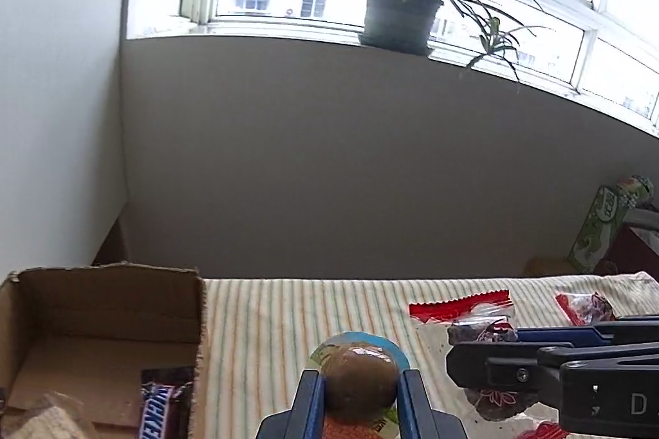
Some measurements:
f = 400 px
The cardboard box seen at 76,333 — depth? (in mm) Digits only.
250
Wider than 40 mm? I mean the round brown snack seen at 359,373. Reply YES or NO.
NO.
